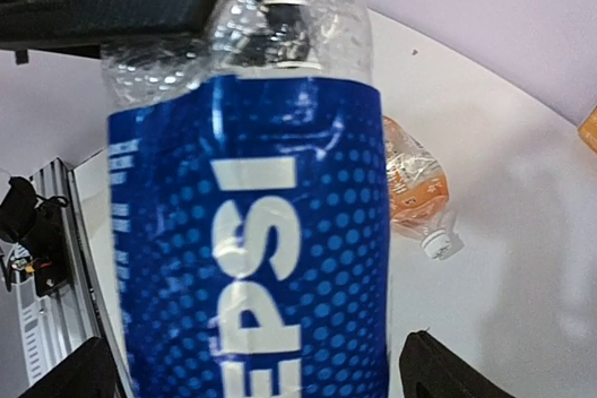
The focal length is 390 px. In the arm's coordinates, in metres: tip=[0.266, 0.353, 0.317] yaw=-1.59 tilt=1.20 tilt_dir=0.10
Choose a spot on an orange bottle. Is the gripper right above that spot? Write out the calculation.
Orange bottle: at (412, 189)
Going straight down, the gripper lands at: (257, 361)
Error right in the image ≈ 0.111 m
Error up in the image ≈ 0.236 m
Image right, in the arm's axes = (cos(yaw), sin(yaw)) = (cos(-1.59), sin(-1.59)) = (-0.019, -1.000)
Image up, in the arm's axes = (-sin(yaw), cos(yaw)) = (1.000, -0.019)
Move = error right * image right + error up * image up = 0.111 * (-0.019, -1.000) + 0.236 * (1.000, -0.019) = (0.234, -0.115) m
Goal = tip + move = (0.266, 0.353) + (0.234, -0.115) = (0.500, 0.238) m
Length of the move = sqrt(0.234^2 + (-0.115)^2) = 0.261 m
Lined up (within 0.02 m)? 0.261 >= 0.02, so no
